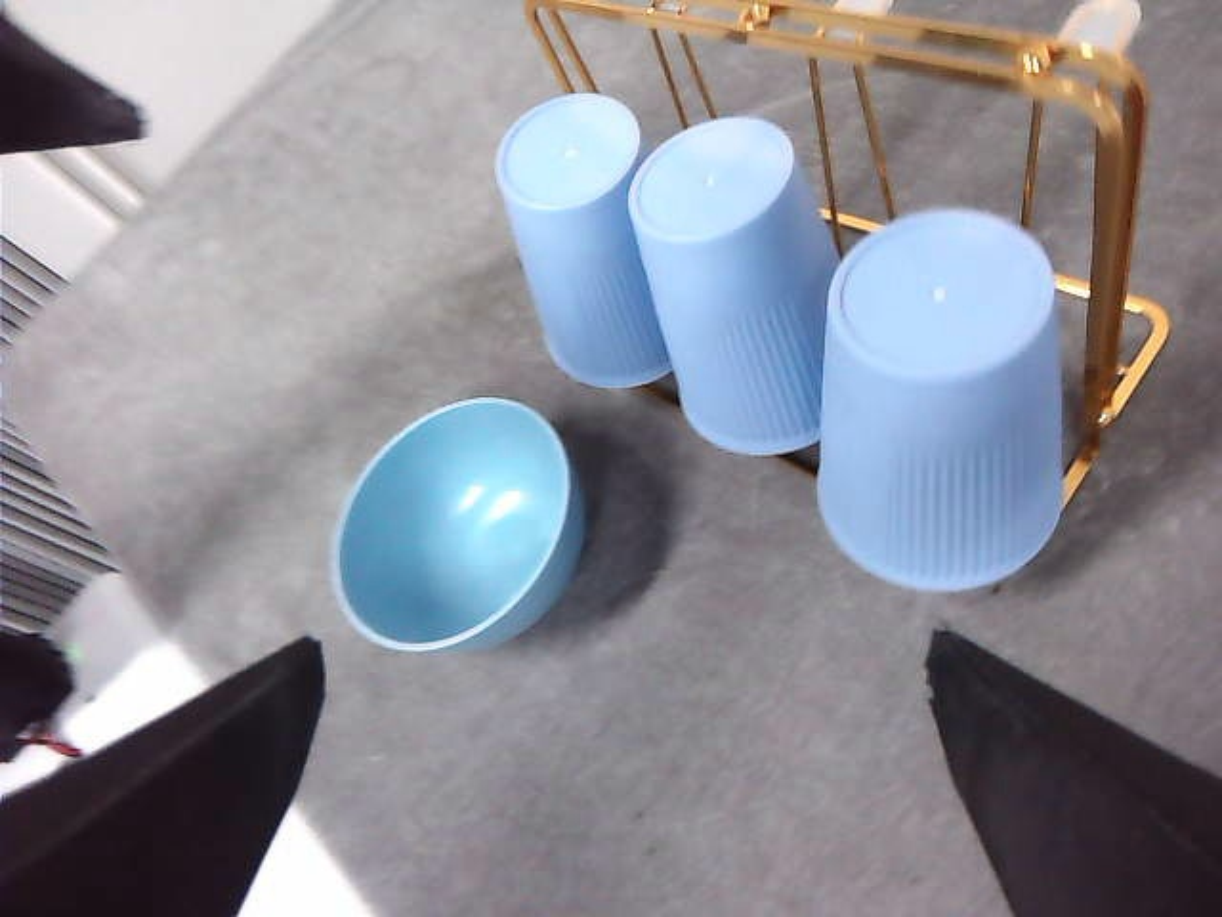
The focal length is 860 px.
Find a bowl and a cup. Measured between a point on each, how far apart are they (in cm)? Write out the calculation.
Bowl: at (461, 533), depth ~ 42.5 cm
Cup: at (569, 153), depth ~ 31.9 cm
Gap in the image plane ~ 16.2 cm
Depth gap = 42.5 - 31.9 = 10.6 cm
Total distance = sqrt(gap in the image plane**2 + depth gap**2) = sqrt(16.2**2 + 10.6**2) = 19.4 cm
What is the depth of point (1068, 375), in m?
0.351
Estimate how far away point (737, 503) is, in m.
0.385
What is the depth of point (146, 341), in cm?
65.4
